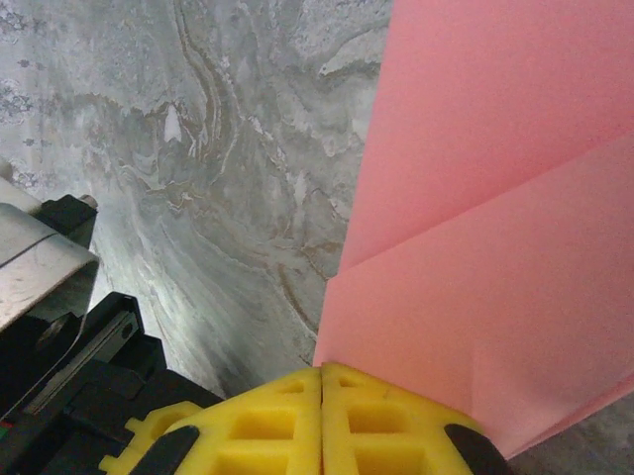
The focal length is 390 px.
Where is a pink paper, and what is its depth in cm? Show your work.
Position in the image: (498, 314)
Opposite edges: (458, 215), (562, 427)
Span in pixels = √((562 - 458)² + (427 - 215)²) = 236 px
Real span ≈ 4.0 cm
Depth = focal length × real span / span in pixels = 390 × 4.0 / 236 = 6.6 cm
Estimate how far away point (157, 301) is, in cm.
22.5
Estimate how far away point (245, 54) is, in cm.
13.4
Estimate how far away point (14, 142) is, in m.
0.584
